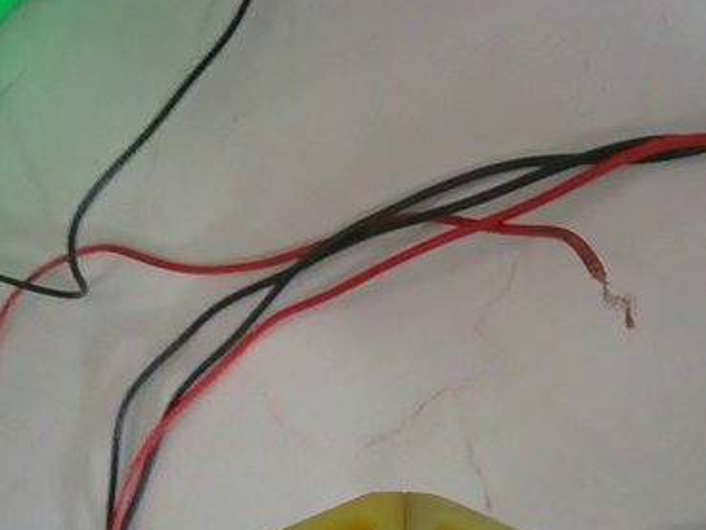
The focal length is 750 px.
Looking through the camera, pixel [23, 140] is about 36.0 cm away.
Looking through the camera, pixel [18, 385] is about 34.6 cm away.
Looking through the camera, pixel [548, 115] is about 21.8 cm away.
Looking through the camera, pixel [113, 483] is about 30.3 cm away.
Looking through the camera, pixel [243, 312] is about 27.6 cm away.
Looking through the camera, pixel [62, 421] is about 32.7 cm away.
